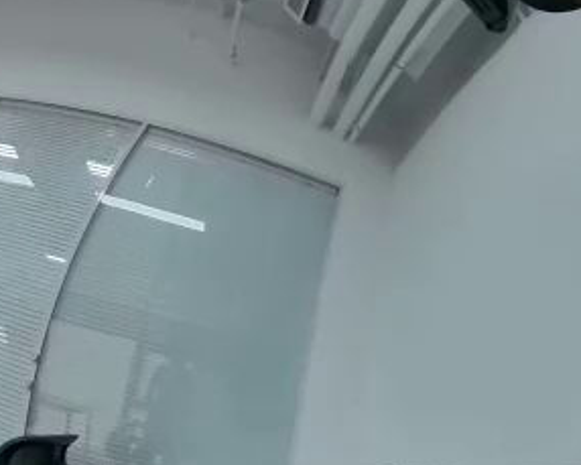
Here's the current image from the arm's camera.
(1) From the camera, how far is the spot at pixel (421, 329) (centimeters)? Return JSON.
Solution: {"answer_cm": 93.9}
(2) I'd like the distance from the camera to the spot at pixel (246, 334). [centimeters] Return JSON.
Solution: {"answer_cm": 128.5}
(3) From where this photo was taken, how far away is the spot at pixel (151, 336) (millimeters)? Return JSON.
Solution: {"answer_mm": 1226}
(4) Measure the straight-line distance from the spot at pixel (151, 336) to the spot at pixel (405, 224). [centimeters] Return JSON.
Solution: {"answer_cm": 119.1}
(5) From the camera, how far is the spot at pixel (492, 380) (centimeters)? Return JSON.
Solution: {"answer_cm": 55.5}
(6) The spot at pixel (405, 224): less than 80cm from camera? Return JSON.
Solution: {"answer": false}
